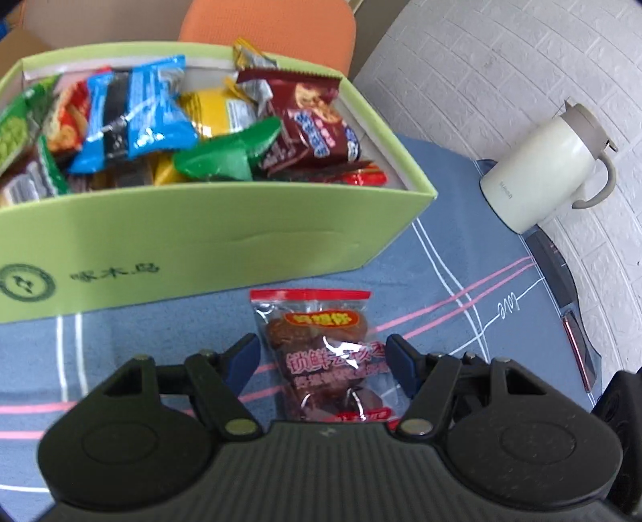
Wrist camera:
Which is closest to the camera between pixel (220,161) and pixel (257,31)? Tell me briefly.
Pretty sure it's pixel (220,161).
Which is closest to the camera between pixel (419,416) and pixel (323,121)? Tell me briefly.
Pretty sure it's pixel (419,416).
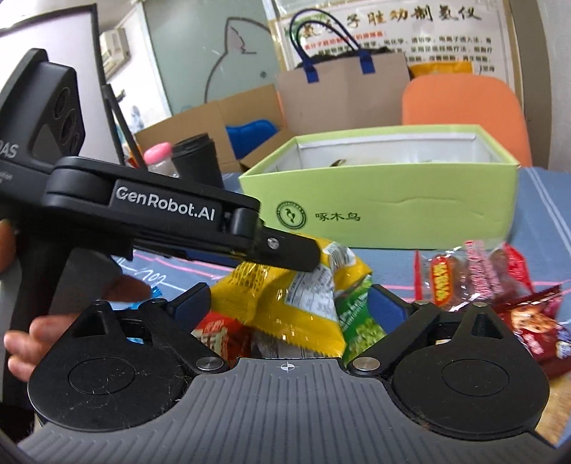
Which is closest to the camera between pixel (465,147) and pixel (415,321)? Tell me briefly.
Pretty sure it's pixel (415,321).
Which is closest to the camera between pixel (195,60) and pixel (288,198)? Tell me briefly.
Pretty sure it's pixel (288,198).
